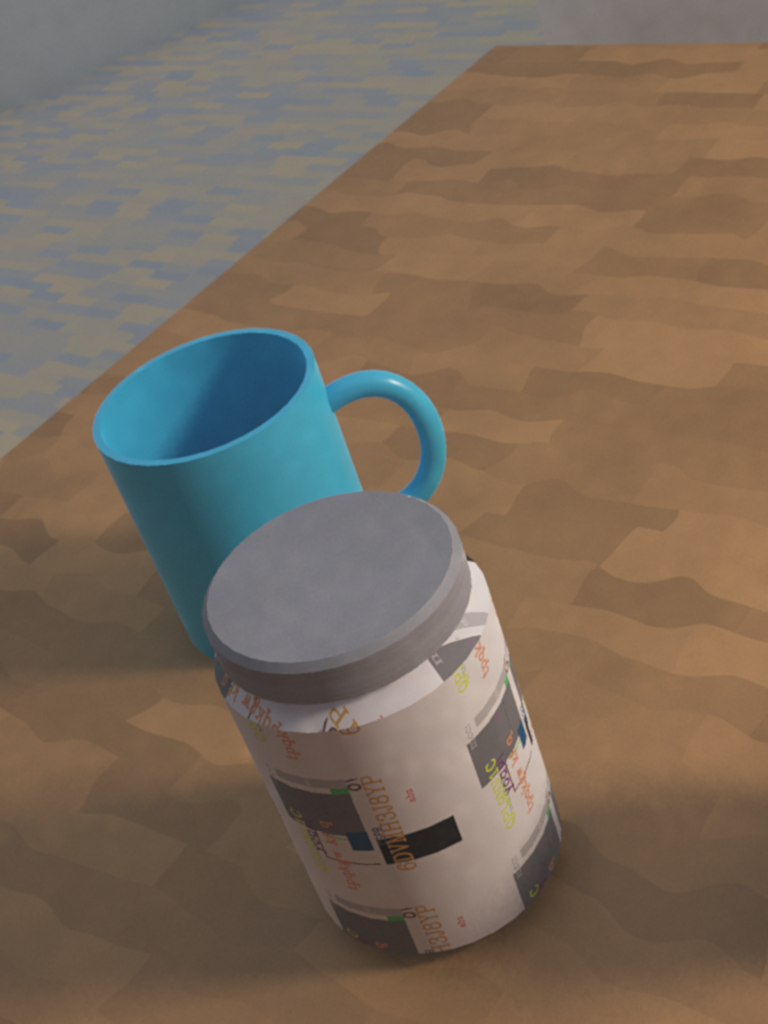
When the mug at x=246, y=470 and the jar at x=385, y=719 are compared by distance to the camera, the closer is the jar.
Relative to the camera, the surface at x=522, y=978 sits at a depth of 0.426 m.
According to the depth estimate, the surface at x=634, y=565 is 0.551 m from the camera.
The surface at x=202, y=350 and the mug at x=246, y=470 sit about 0.082 m from each other.
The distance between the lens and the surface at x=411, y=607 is 0.378 m.
